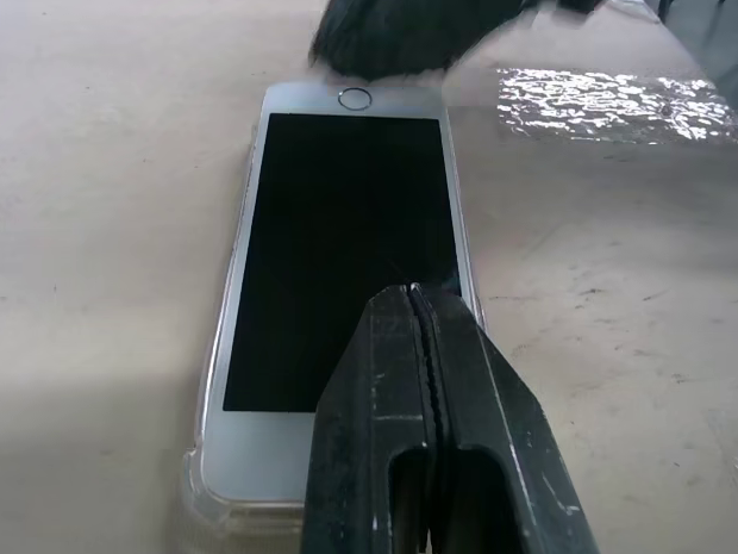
(1) Estimate how far from the lens the point at (574, 437) is. I need it in mm.
Solution: 98 mm.
(2) Estimate how far from the lens the point at (427, 219) is. I need it in mm.
Solution: 126 mm.
(3) Estimate how far from the lens the point at (125, 306) is. I need it in mm.
Solution: 114 mm.
(4) Estimate how far from the lens the point at (430, 33) is. I need it in mm.
Solution: 119 mm.
(5) Estimate how far from the lens the point at (162, 337) is. I need it in mm.
Solution: 109 mm.
(6) Estimate how far from the lens the point at (176, 12) is. I need it in mm.
Solution: 200 mm.
(7) Let me know the depth of the point at (551, 342). I need it in mm.
Solution: 112 mm.
(8) How far do you reckon the point at (574, 437) is from the point at (125, 306), in mm?
Solution: 107 mm.
